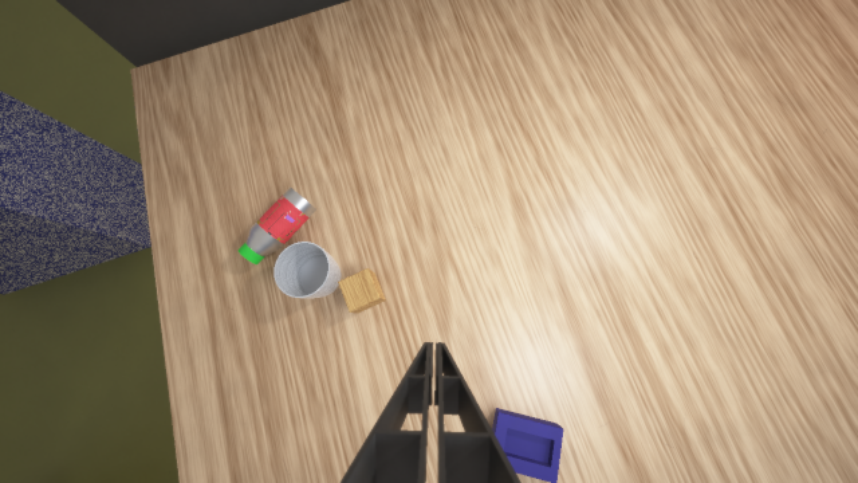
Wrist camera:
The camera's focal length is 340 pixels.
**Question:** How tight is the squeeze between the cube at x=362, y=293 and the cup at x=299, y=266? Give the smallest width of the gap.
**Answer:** 0.006 m

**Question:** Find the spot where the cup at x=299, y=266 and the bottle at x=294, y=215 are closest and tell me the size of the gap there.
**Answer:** 0.031 m

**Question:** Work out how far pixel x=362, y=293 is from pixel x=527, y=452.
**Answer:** 0.262 m

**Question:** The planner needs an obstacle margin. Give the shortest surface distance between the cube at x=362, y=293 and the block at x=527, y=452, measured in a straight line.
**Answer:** 0.186 m

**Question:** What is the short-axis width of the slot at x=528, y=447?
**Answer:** 0.028 m

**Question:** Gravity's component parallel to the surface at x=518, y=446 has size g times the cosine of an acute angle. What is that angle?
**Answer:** 89°

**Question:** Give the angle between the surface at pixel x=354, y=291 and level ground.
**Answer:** 0°

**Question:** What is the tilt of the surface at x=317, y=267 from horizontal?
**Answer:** 0°

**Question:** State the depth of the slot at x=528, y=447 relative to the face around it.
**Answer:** 0.012 m

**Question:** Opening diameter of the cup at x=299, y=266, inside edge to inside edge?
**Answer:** 0.064 m

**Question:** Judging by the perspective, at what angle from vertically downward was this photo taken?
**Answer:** 14°

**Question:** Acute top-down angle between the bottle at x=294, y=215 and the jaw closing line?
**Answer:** 51°

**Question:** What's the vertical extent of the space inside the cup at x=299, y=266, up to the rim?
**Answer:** 0.058 m

